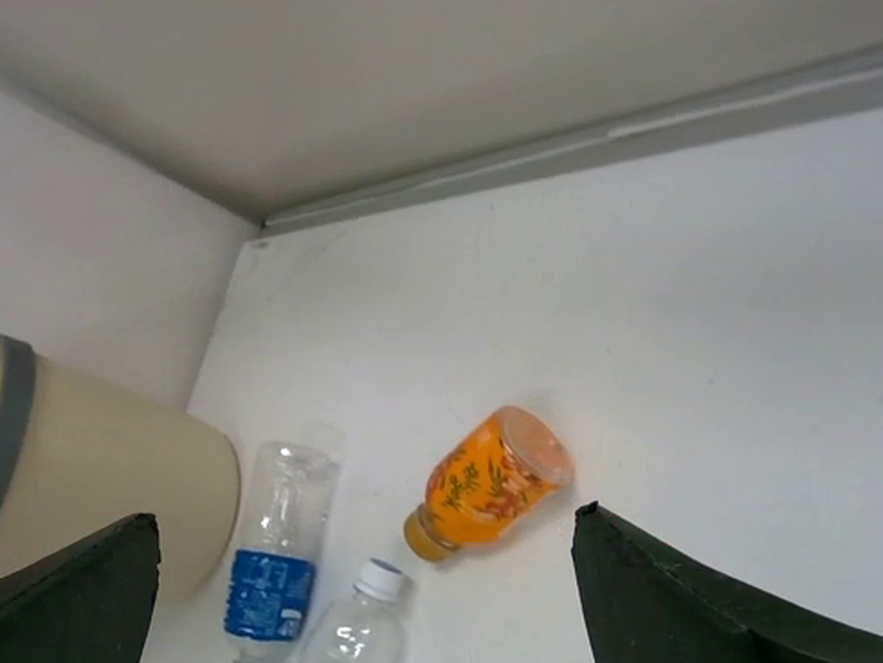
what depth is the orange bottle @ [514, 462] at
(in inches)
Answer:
around 16.4in
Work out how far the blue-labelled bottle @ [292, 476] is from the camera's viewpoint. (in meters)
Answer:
around 0.604m
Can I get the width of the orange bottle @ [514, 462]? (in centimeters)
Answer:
around 5.7cm
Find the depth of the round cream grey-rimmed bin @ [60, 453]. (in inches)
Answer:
around 23.5in
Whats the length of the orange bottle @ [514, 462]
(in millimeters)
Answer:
around 121mm
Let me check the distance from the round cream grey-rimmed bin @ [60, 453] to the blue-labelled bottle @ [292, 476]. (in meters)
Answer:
around 0.197m
